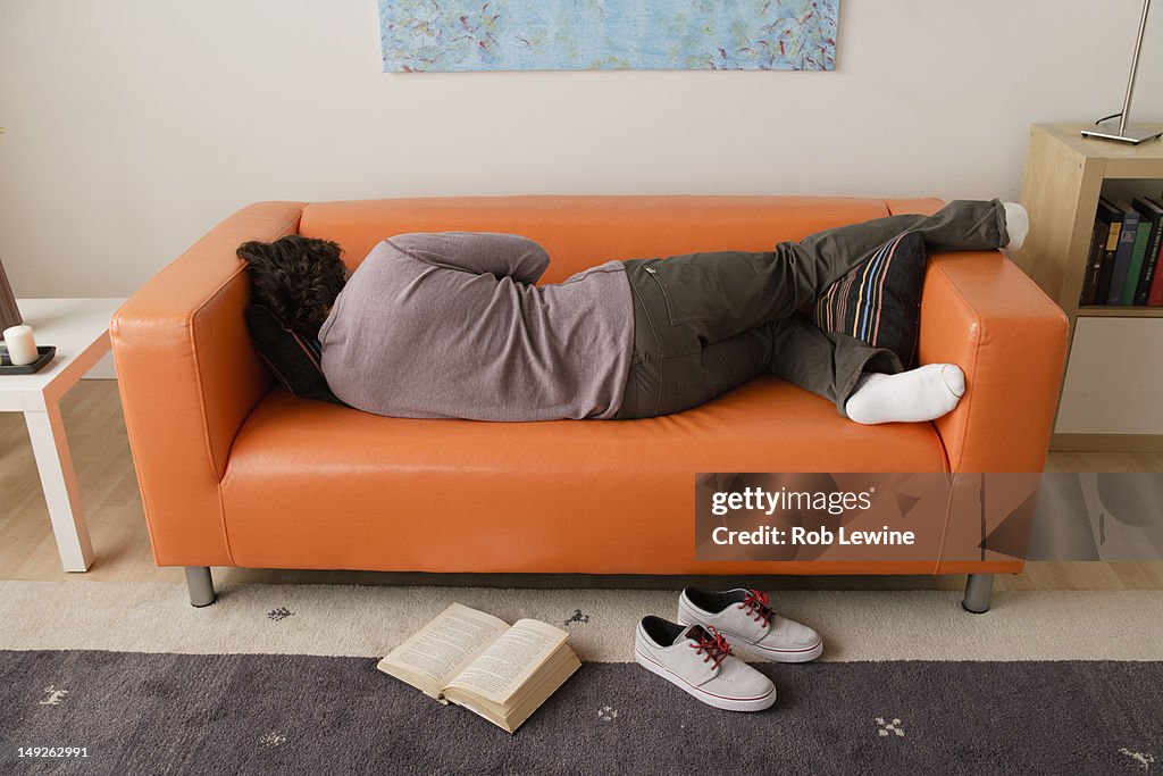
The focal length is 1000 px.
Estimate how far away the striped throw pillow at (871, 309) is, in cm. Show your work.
Edge pixels: (905, 233), (905, 369)
Actual size ≈ 28.0 cm
Size in the image = 369 - 233 = 136 px
Depth = focal length · actual size / size in the image = 1000 · 28.0 / 136 = 205.9 cm
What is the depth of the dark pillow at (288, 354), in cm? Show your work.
Edge pixels: (247, 331), (341, 402)
Actual size ≈ 24.0 cm
Size in the image = √((341 - 247)² + (402 - 331)²) = 118 px
Depth = focal length · actual size / size in the image = 1000 · 24.0 / 118 = 203.4 cm
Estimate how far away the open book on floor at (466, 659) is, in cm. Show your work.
Edge pixels: (378, 668), (580, 661)
Actual size ≈ 36.9 cm
Size in the image = √((580 - 378)² + (668 - 661)²) = 202 px
Depth = focal length · actual size / size in the image = 1000 · 36.9 / 202 = 182.7 cm
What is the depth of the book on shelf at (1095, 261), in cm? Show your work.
Edge pixels: (1102, 221), (1086, 305)
Actual size ≈ 21.1 cm
Size in the image = √((1102 - 1086)² + (305 - 221)²) = 86 px
Depth = focal length · actual size / size in the image = 1000 · 21.1 / 86 = 245.3 cm
